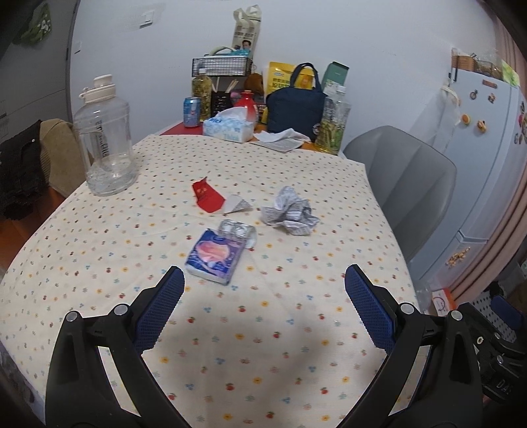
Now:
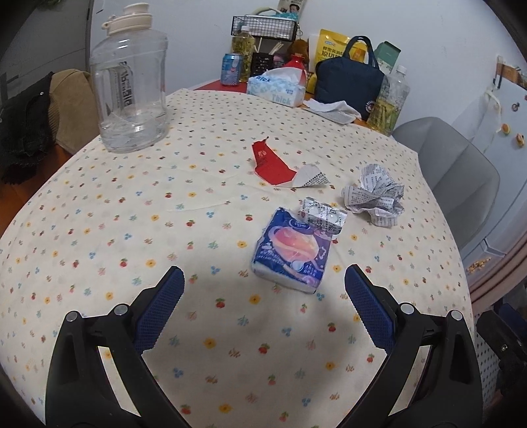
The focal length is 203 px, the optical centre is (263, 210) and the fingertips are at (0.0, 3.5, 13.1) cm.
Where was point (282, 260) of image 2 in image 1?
[201, 261]
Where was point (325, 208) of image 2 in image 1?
[236, 225]
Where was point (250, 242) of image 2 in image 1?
[187, 253]
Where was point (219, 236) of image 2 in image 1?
[168, 250]
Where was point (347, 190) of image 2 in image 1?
[262, 210]
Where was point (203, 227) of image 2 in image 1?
[158, 246]
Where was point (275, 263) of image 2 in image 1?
[197, 263]
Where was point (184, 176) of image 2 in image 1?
[148, 212]
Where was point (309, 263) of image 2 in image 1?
[219, 263]
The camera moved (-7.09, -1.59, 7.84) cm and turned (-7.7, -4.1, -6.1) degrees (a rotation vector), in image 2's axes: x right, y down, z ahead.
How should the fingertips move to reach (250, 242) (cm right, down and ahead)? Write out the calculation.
Match in image 1: (187, 253)
Lens distortion: too large to triangulate
Depth by eye: about 17.5 cm
Right of the camera = (x - centre x) * depth / focal length = (250 - 263) * 17.5 / 203 = -1.1 cm
Down from the camera = (y - centre y) * depth / focal length = (242 - 210) * 17.5 / 203 = 2.8 cm
Offset = (right, down, depth) - fingertips = (-1.1, 2.8, 17.5) - (0.0, 3.5, 13.1) = (-1.1, -0.7, 4.4) cm
Between the fingers? no
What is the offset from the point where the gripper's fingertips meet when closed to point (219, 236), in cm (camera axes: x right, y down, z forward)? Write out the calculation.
Match in image 1: (168, 250)
Lens distortion: too large to triangulate
Depth by eye: about 17.4 cm
Right of the camera = (x - centre x) * depth / focal length = (219 - 263) * 17.4 / 203 = -3.8 cm
Down from the camera = (y - centre y) * depth / focal length = (236 - 210) * 17.4 / 203 = 2.2 cm
Offset = (right, down, depth) - fingertips = (-3.8, 2.2, 17.4) - (0.0, 3.5, 13.1) = (-3.8, -1.3, 4.3) cm
Between the fingers? no
